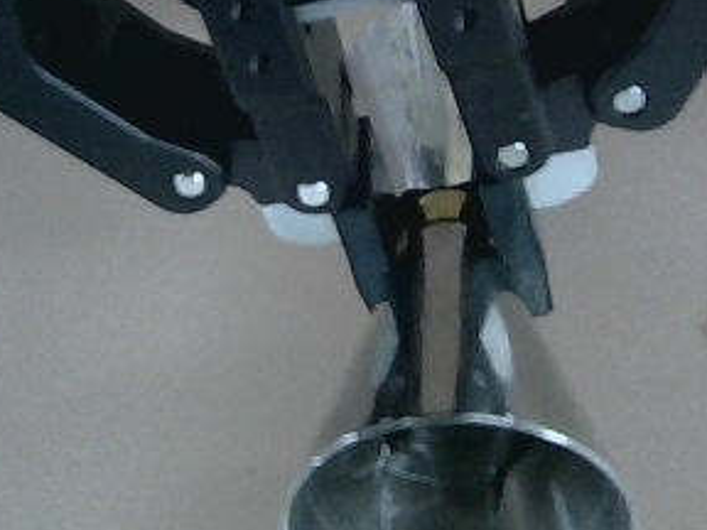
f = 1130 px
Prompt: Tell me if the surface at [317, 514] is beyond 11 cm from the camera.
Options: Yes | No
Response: Yes

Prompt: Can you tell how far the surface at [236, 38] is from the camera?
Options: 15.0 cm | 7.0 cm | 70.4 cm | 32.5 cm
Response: 15.0 cm

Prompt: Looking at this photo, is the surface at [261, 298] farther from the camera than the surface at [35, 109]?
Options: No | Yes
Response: Yes

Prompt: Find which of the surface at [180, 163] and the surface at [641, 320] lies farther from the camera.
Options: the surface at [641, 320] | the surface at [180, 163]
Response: the surface at [641, 320]

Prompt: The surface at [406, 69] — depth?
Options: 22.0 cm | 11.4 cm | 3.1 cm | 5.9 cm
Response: 22.0 cm

